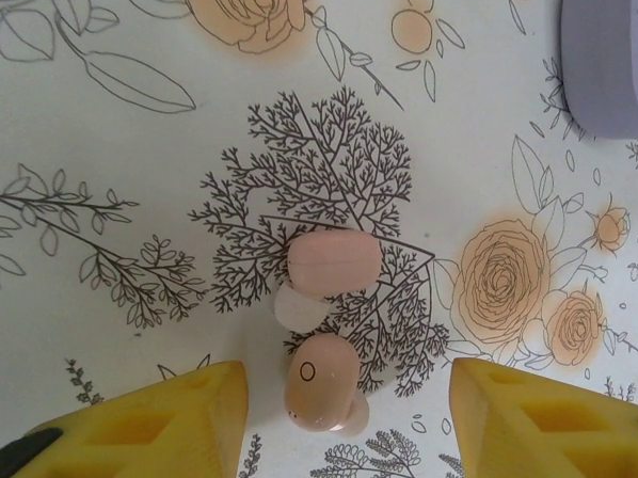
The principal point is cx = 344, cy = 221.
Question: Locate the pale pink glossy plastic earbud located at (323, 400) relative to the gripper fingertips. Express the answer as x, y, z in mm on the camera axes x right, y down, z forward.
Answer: [-6, 4, -2]

